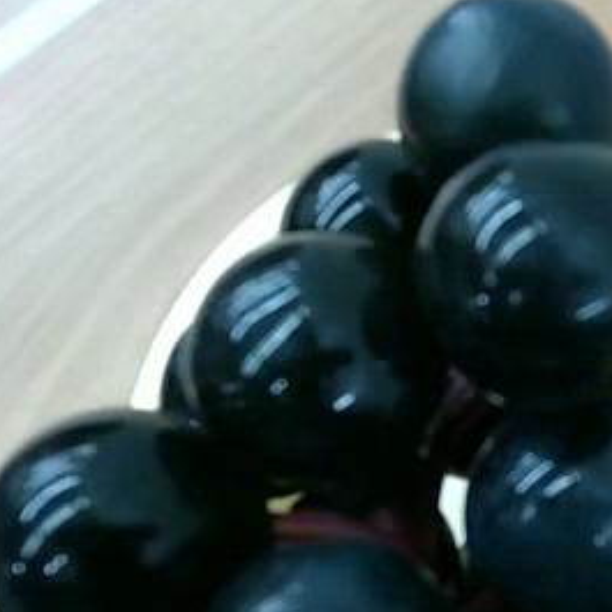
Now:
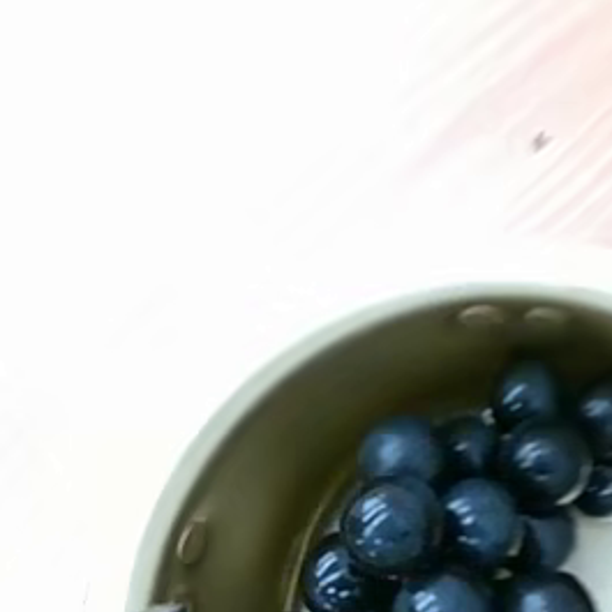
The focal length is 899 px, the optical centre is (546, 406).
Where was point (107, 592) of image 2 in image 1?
hidden
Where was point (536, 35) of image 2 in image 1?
out of view
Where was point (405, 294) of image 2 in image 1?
hidden
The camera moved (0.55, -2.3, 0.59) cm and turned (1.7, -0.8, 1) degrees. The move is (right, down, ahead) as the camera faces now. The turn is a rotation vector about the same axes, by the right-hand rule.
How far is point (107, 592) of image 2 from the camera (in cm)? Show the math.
In image 1: hidden, so can't triangulate
Depth: about 17.4 cm
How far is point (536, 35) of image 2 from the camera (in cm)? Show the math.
In image 1: out of view, so can't triangulate
Depth: about 25.8 cm
